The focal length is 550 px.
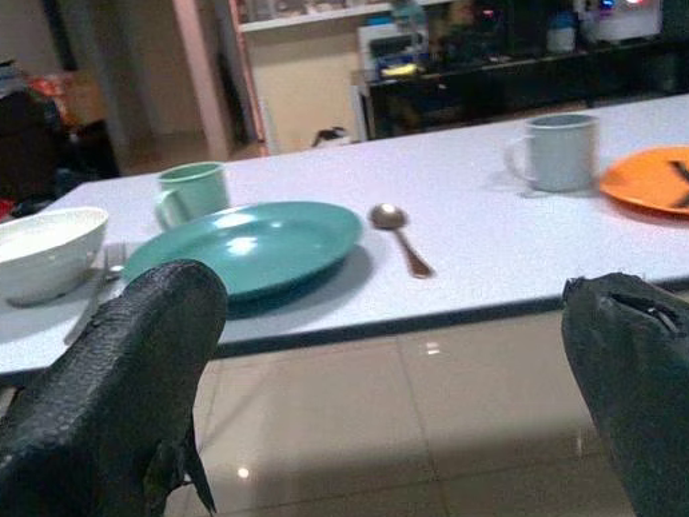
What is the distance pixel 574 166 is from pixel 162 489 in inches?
24.18

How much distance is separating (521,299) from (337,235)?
194 millimetres

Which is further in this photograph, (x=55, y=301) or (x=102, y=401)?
(x=55, y=301)

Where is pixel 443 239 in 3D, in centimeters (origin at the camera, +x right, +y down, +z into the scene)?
(9.8, -1.9, 53.6)

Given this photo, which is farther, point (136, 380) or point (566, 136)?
point (566, 136)

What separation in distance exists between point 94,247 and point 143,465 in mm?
511

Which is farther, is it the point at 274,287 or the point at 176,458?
the point at 274,287

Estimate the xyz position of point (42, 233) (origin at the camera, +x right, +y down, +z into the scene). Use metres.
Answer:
(-0.330, -0.028, 0.594)

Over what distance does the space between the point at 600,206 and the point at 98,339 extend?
1.882 feet

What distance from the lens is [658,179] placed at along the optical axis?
591 mm

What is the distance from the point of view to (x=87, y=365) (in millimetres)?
65

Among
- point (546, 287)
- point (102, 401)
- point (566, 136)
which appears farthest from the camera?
point (566, 136)

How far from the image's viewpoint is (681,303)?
7.4 centimetres

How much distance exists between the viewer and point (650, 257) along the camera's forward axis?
0.449 meters

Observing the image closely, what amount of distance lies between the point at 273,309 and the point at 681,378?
1.314 feet

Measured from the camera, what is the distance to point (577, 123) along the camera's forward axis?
0.590m

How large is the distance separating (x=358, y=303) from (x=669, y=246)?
27.0 cm

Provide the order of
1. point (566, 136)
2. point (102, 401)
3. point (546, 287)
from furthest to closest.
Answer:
1. point (566, 136)
2. point (546, 287)
3. point (102, 401)

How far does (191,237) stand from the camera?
1.856 ft

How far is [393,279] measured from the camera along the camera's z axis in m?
0.476

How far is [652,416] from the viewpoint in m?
0.074

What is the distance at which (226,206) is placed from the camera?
649 mm

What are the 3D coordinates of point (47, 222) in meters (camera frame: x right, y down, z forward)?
(-0.330, -0.040, 0.605)
